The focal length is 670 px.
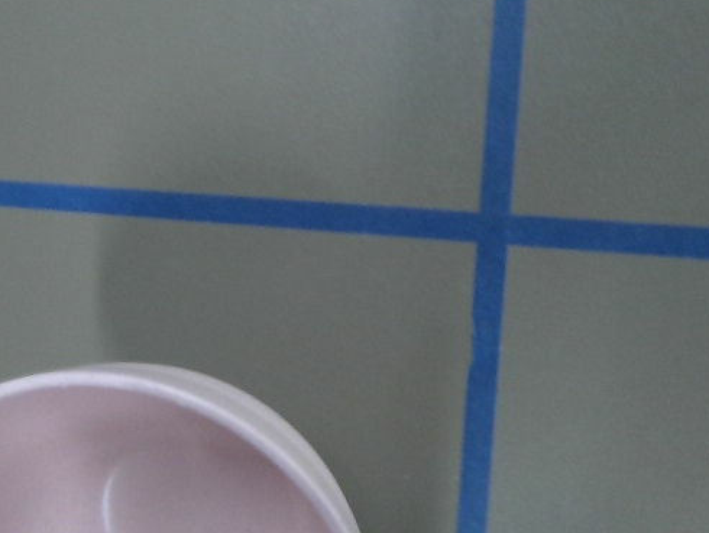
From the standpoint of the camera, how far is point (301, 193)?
23.9cm

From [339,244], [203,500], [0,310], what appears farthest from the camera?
[0,310]

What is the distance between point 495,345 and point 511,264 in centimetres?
2.8

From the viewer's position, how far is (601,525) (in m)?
0.235

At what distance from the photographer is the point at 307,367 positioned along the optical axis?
24.4 centimetres

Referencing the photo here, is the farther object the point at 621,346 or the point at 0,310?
the point at 0,310

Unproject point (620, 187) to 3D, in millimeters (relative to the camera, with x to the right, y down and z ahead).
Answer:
(87, -26, 224)

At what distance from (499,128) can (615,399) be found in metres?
0.099

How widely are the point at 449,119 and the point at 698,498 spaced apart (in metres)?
0.151

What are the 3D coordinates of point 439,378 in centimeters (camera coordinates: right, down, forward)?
(3.0, 3.9, 23.8)

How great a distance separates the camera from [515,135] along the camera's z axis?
227mm

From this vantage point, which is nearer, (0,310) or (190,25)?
(190,25)

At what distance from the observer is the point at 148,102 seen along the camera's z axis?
243mm

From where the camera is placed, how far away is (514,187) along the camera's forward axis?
22.8 cm

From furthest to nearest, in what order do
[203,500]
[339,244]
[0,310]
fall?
[0,310] > [339,244] > [203,500]

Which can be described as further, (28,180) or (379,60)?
(28,180)

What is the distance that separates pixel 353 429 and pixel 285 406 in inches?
1.04

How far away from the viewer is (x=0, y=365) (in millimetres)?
262

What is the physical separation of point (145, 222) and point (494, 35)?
0.463 feet

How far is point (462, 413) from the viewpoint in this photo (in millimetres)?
238

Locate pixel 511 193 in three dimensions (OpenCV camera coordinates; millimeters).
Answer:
(53, -25, 229)

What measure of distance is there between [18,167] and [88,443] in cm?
11.8

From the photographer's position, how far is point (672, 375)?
0.746 feet
